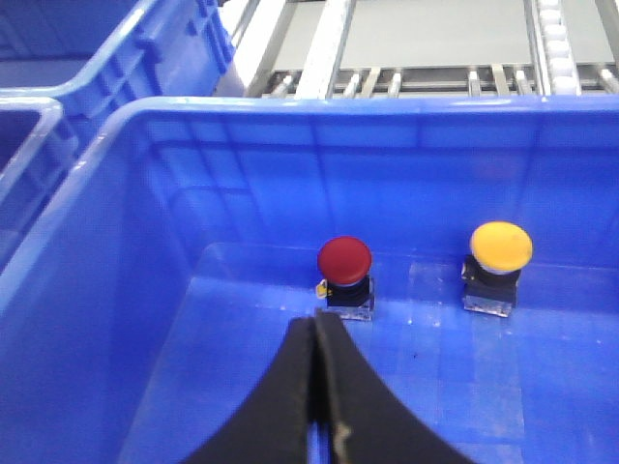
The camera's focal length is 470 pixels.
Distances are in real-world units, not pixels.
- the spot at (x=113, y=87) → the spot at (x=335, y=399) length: 392 mm
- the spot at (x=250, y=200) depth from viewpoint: 382 mm
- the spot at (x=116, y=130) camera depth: 318 mm
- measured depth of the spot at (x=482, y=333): 350 mm
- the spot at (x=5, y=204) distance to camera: 298 mm
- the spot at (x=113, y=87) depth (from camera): 401 mm
